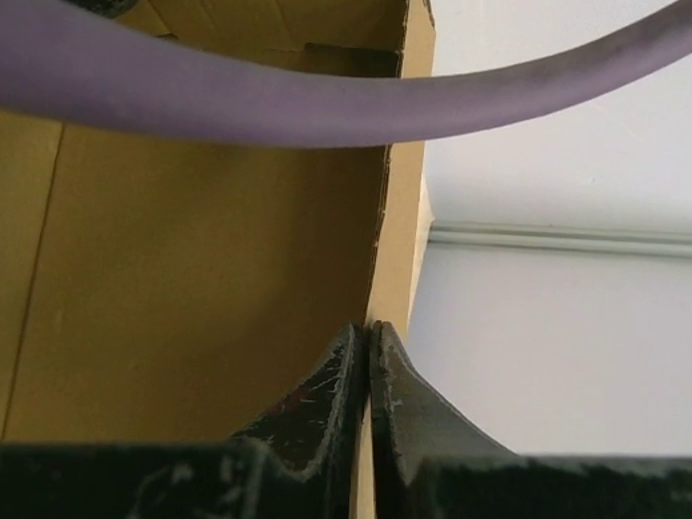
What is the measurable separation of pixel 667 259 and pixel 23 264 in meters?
0.781

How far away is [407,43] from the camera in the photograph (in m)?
0.149

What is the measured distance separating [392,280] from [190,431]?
7.6 centimetres

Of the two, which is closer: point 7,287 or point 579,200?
point 7,287

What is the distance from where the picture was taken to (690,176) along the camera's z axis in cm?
66.1

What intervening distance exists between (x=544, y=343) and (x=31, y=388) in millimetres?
660

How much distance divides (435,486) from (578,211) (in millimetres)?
802

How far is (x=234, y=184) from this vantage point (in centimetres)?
18.3

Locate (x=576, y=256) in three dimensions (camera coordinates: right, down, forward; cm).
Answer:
(32.7, -0.4, 79.5)

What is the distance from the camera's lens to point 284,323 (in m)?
0.176

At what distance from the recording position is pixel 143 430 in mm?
176

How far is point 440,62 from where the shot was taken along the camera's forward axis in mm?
629

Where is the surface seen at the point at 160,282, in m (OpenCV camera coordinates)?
(-0.057, 0.007, 0.182)

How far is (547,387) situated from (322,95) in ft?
2.328

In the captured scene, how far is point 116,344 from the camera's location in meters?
0.181

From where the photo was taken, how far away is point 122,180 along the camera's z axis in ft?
0.616

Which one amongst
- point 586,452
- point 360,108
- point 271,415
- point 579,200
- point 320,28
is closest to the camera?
point 360,108

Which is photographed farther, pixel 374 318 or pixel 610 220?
pixel 610 220

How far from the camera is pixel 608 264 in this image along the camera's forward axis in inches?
30.49

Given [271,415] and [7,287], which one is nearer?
[271,415]

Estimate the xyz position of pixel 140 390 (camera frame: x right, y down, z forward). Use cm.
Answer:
(-6.2, 3.9, 17.8)

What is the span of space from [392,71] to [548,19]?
46.1 cm

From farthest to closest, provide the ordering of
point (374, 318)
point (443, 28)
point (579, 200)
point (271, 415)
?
point (579, 200) → point (443, 28) → point (374, 318) → point (271, 415)
